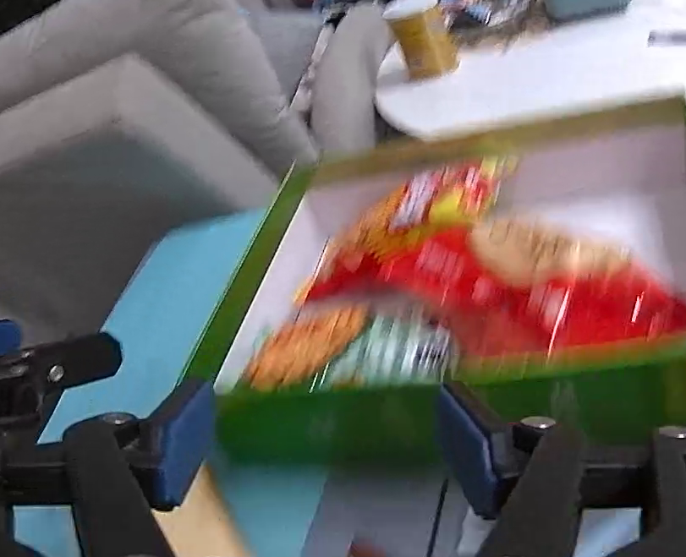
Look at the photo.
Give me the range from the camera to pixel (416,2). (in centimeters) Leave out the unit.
84.7
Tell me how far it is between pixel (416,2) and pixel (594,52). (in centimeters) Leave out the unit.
26.7
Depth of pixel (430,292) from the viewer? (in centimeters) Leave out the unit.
29.7
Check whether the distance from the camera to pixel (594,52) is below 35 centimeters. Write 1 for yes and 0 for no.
0
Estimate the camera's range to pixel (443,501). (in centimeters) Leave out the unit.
27.4
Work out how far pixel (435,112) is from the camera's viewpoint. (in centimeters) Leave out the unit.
79.7
